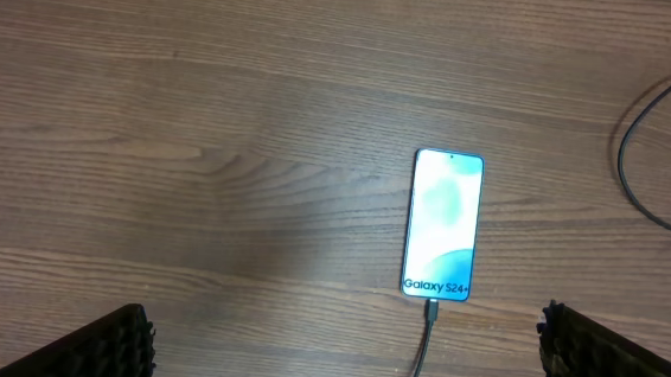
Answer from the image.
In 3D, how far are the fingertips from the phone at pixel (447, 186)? Approx. 34.1 centimetres
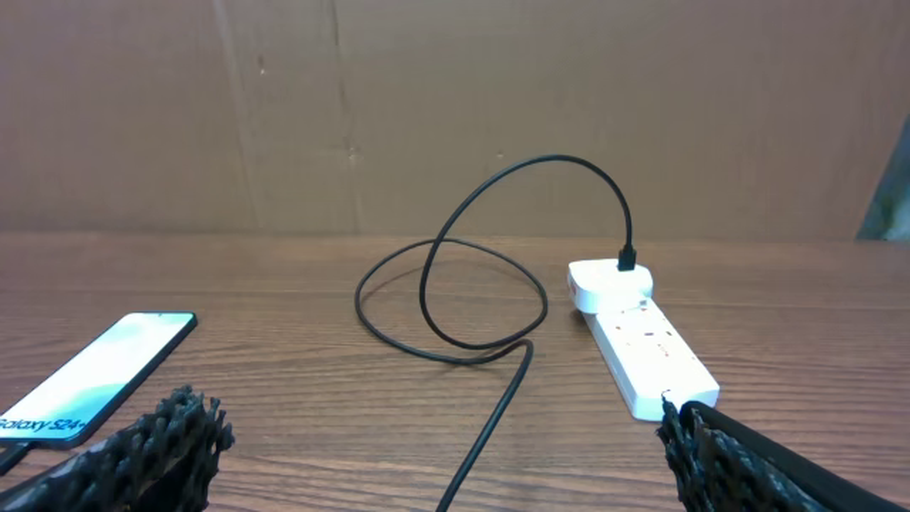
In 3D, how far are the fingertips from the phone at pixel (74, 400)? Approx. 39.3 centimetres
